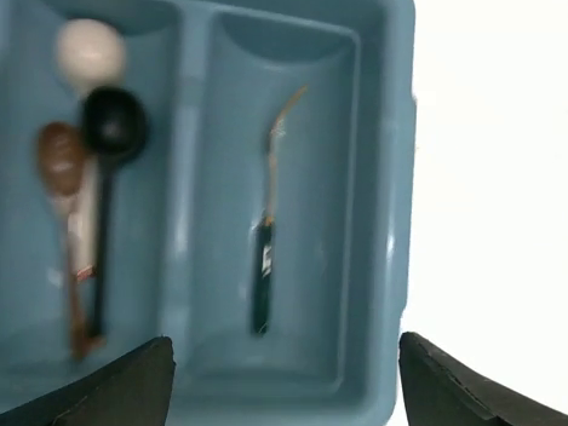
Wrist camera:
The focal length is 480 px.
Question: Which side of the image is free of the brown spoon near 62,153, left or right? Return JSON.
Answer: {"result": "right"}

Question: To centre the brown spoon near 62,153 in a zoomed-in view, which direction should the image itself be dragged, left or right? Return JSON.
Answer: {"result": "right"}

